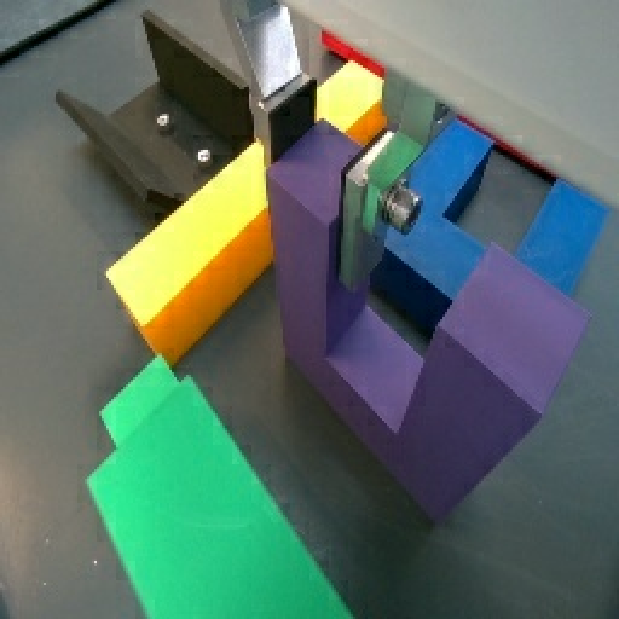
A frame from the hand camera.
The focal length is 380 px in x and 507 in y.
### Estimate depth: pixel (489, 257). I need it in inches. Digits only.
4.7

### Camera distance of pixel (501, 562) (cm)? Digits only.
16.6

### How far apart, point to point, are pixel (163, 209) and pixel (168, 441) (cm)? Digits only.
17.2

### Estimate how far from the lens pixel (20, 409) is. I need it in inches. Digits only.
8.1

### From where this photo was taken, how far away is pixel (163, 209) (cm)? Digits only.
23.8

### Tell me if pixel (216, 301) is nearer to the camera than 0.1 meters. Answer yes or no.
no

